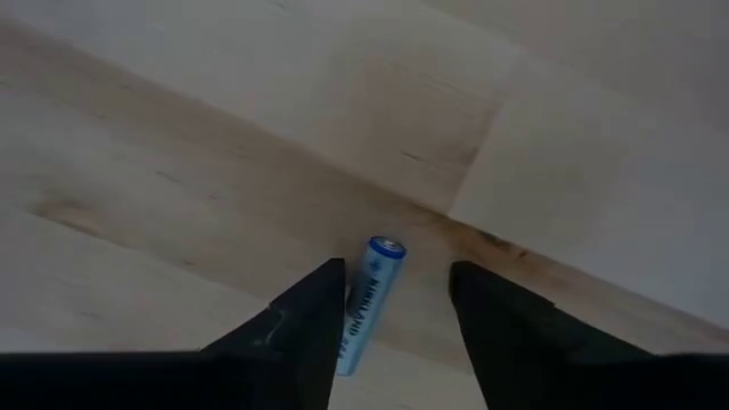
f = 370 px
Can you tell how far the blue battery at (367, 298) is from the camera?

0.101 metres

need to line the fingers up with the blue battery at (367, 298), which way, left or right?

Left

How big a vertical shift, in the gripper's own frame, aims the gripper at the blue battery at (367, 298)?

0.003 metres down

